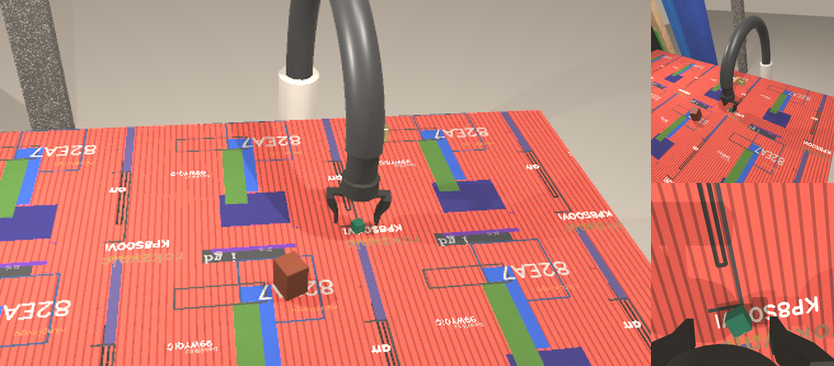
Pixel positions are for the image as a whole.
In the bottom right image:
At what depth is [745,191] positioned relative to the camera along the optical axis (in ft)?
0.409

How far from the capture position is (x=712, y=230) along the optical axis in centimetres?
13.1

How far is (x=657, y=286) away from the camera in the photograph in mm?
142

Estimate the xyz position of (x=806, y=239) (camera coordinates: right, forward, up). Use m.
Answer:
(0.055, 0.132, 0.030)

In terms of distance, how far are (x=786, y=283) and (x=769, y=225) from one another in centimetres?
5.4

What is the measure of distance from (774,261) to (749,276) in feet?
0.084

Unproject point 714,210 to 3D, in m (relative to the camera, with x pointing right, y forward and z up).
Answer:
(-0.023, 0.128, 0.053)

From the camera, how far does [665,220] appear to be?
13.0cm

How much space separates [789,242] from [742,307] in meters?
0.071

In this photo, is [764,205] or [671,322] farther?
[671,322]

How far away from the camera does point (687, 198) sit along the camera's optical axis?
0.414 ft

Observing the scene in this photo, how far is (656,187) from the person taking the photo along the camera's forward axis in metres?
0.125

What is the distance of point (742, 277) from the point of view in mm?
140

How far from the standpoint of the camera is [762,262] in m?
0.137
